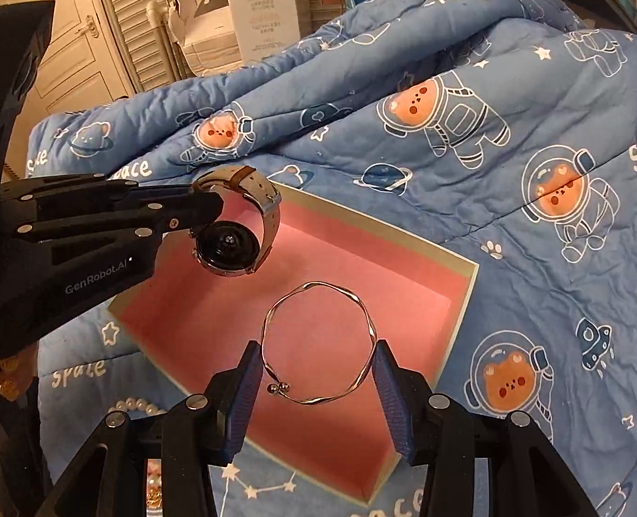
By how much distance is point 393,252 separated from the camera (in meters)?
0.193

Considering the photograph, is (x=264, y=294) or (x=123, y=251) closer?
(x=123, y=251)

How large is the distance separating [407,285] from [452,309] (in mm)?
41

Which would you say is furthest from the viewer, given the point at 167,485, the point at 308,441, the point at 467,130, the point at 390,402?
the point at 467,130

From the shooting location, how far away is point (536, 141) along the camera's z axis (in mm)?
165

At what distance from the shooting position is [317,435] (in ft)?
0.493

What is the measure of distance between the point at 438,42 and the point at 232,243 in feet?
0.840

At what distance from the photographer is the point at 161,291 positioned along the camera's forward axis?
0.197 meters

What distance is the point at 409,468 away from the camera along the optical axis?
0.433 ft

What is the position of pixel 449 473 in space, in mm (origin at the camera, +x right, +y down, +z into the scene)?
(28, 46, 44)

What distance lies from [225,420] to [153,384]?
14.9 cm

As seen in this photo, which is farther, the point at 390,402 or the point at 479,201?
the point at 479,201

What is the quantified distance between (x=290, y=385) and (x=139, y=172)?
0.862ft

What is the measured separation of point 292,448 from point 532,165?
27.1cm

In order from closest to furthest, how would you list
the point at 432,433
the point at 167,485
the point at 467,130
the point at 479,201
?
the point at 167,485
the point at 432,433
the point at 467,130
the point at 479,201

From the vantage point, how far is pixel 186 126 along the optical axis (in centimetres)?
27.4

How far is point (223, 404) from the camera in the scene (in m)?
0.071

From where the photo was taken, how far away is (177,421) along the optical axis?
6.0 centimetres

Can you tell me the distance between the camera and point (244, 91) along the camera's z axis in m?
0.271

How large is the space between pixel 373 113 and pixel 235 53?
976 mm

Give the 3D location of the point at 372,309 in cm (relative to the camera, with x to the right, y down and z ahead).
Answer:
(3.8, 3.6, 19.5)

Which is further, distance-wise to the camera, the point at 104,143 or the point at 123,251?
the point at 104,143

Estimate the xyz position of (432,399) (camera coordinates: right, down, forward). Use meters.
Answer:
(0.033, 0.040, 0.070)
